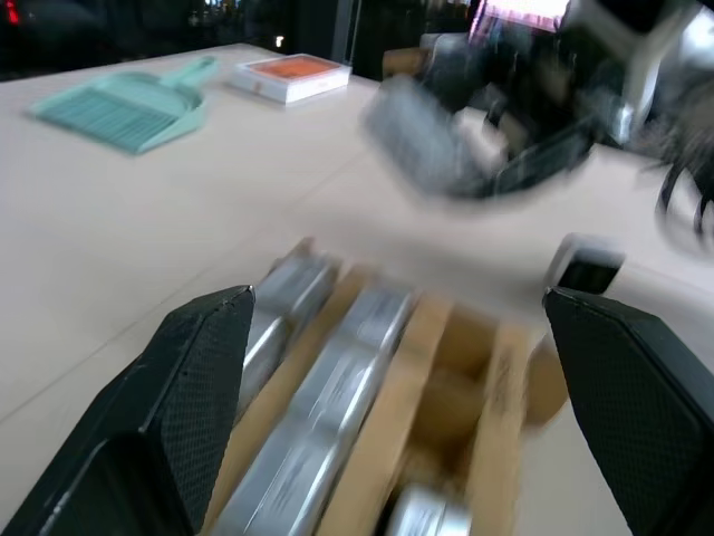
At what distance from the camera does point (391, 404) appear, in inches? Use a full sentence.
The camera is separated from point (391, 404) by 7.3in.
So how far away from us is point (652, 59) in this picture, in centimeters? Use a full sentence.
Relative to the camera, point (652, 59) sits at a depth of 16.7cm.
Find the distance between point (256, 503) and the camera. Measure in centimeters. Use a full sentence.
Along the camera's viewing axis, point (256, 503) is 13.3cm out.
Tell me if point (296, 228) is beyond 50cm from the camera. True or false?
false
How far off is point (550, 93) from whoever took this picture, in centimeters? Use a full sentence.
The camera sees point (550, 93) at a depth of 18.7cm.
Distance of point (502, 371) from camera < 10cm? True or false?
false
